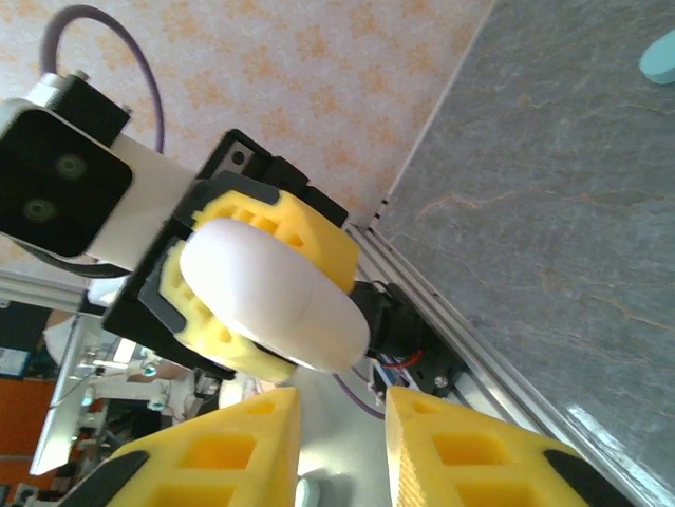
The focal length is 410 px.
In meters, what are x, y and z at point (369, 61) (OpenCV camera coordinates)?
(0.055, -0.329, 0.703)

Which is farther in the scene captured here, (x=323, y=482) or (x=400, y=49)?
(x=400, y=49)

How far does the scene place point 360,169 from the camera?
31.02 inches

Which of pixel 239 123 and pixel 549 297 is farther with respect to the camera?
pixel 239 123

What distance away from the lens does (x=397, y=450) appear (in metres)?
0.077

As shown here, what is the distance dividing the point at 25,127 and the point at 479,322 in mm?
465

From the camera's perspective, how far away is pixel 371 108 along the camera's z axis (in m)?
0.741

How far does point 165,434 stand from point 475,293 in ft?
1.581

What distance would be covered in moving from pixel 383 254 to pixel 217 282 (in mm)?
620

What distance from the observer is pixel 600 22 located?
46.4 cm

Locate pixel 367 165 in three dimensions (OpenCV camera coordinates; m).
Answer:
(0.057, -0.169, 0.789)

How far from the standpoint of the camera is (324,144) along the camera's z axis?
744mm

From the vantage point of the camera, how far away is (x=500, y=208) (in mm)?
512

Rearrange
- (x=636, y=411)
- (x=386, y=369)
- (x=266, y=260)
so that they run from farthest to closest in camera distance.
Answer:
(x=386, y=369) → (x=636, y=411) → (x=266, y=260)

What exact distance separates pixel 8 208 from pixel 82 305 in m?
0.654

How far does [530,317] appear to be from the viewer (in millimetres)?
435

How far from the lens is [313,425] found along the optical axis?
0.734 metres

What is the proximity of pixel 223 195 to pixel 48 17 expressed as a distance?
602 millimetres

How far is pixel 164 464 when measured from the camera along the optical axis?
61 mm

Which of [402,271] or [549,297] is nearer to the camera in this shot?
[549,297]

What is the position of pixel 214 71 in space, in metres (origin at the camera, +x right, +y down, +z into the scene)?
(-0.190, -0.282, 0.636)

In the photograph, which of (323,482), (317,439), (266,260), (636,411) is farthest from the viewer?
(317,439)

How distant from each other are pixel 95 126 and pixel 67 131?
0.059ft
